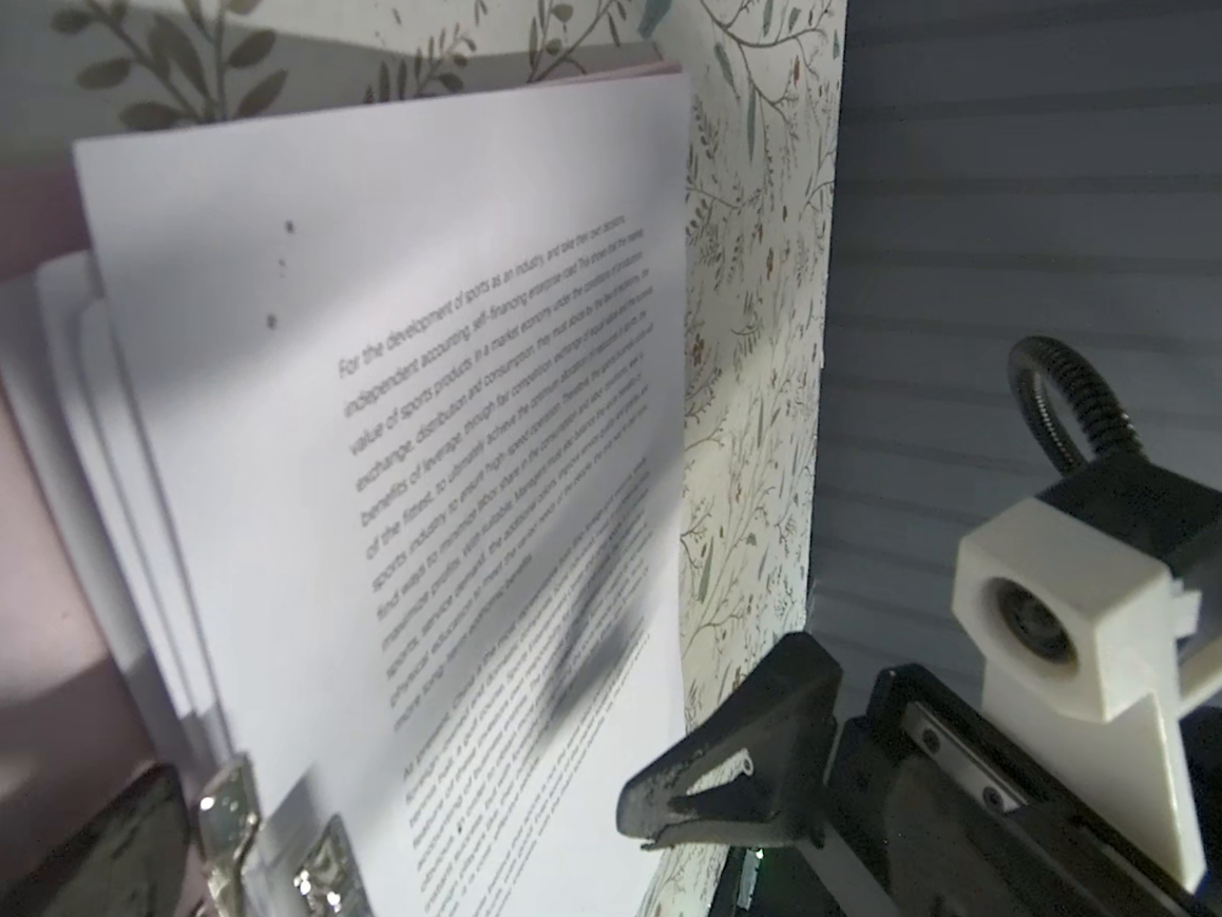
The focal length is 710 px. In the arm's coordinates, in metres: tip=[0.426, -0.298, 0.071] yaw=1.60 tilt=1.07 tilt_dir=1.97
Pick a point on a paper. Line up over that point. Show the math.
Paper: at (399, 284)
Going straight down, the gripper lands at: (269, 700)
Error right in the picture ≈ 0.034 m
Error up in the picture ≈ 0.065 m
Picture right, in the arm's axes = (cos(yaw), sin(yaw)) = (cos(1.60), sin(1.60)) = (-0.029, 1.000)
Picture up, in the arm's axes = (-sin(yaw), cos(yaw)) = (-1.000, -0.029)
Move = error right * picture right + error up * picture up = 0.034 * (-0.029, 1.000) + 0.065 * (-1.000, -0.029) = (-0.066, 0.032) m
Target = tip + move = (0.426, -0.298) + (-0.066, 0.032) = (0.360, -0.266) m
Length of the move = sqrt((-0.066)^2 + 0.032^2) = 0.073 m
Lined up before moving (within 0.02 m)? 0.073 >= 0.02, so no
